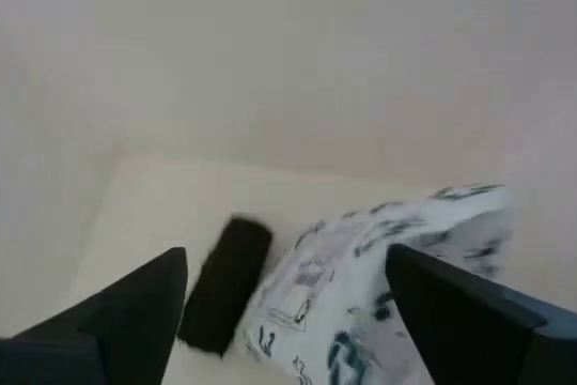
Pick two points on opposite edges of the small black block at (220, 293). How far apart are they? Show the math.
Physical size ≈ 11.1 cm
Endpoints: (196, 347), (254, 221)
Size in the image = √((254 - 196)² + (347 - 221)²) = 139 px
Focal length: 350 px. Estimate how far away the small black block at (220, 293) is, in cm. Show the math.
Depth = focal length · physical size / size in the image = 350 · 11.1 / 139 = 27.9 cm
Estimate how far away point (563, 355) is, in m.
0.05
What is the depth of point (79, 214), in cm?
34.5
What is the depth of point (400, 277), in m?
0.10
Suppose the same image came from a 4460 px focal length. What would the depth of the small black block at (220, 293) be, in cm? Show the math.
Depth = focal length · physical size / size in the image = 4460 · 11.1 / 139 = 356.2 cm
